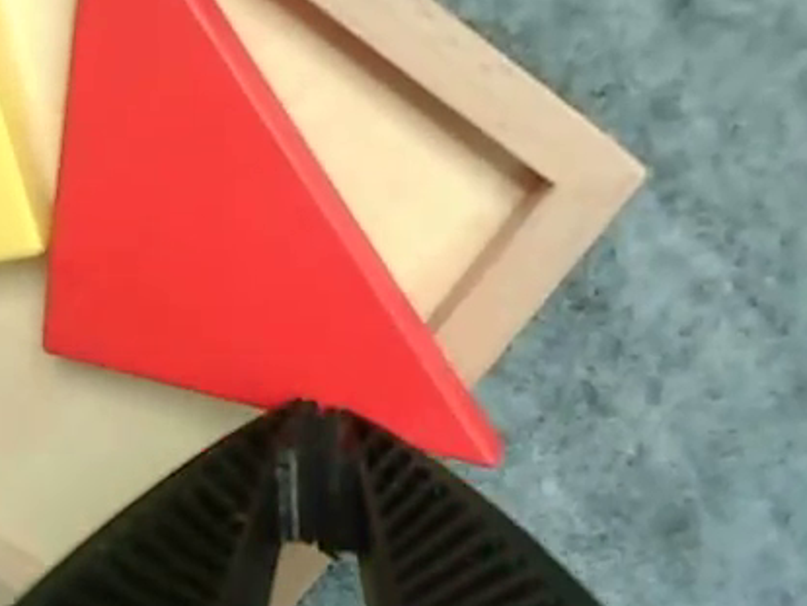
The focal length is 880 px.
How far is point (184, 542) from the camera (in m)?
0.095
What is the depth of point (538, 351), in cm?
13.7
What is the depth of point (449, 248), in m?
0.129
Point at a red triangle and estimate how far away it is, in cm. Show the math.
Position in the image: (215, 271)
Edge pixels: (46, 320), (308, 151)
Size in pixels = √((308 − 46)² + (320 − 151)²) = 312 px
Physical size ≈ 4.6 cm
Distance from the camera = focal length × physical size / size in pixels = 880 × 4.6 / 312 = 13.0 cm
